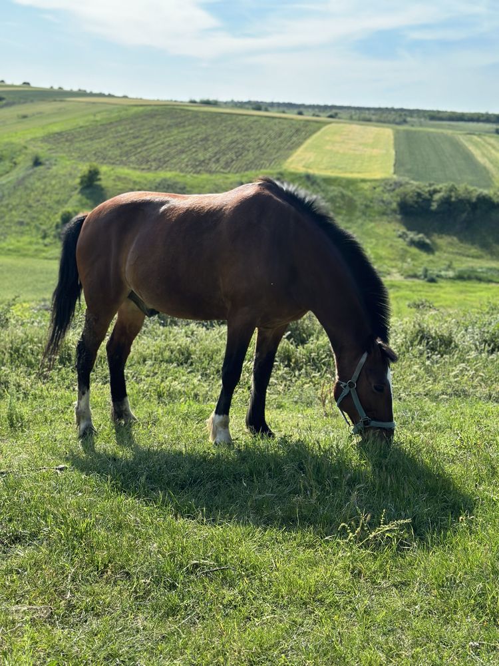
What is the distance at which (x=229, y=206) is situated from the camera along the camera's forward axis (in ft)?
18.0

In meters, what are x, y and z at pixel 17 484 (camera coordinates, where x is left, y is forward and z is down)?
(1.77, 4.25, 1.15)

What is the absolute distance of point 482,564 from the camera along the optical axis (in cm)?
333

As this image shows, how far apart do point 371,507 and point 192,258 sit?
291cm

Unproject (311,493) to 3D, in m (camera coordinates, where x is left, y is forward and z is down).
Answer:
(-0.47, 4.22, 1.21)

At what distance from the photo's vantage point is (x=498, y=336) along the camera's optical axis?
9359mm

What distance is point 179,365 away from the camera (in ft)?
27.3

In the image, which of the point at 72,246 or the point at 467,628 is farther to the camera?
the point at 72,246

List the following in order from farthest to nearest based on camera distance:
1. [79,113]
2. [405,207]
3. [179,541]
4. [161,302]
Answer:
[79,113] → [405,207] → [161,302] → [179,541]

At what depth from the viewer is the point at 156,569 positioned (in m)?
3.33

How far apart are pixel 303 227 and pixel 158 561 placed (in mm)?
3230

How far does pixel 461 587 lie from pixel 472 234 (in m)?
47.8

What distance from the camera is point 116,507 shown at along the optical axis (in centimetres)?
396

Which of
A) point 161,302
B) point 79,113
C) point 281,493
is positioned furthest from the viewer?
point 79,113

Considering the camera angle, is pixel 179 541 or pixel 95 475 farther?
pixel 95 475

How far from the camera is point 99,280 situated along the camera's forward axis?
617cm

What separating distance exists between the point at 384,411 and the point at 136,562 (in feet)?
8.61

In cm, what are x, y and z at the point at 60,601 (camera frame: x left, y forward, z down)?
(105, 311, 150)

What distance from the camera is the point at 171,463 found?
4777 millimetres

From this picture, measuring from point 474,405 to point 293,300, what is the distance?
2905 mm

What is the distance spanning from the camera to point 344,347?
17.1ft

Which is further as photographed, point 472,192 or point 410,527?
point 472,192

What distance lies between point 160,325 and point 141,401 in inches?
183
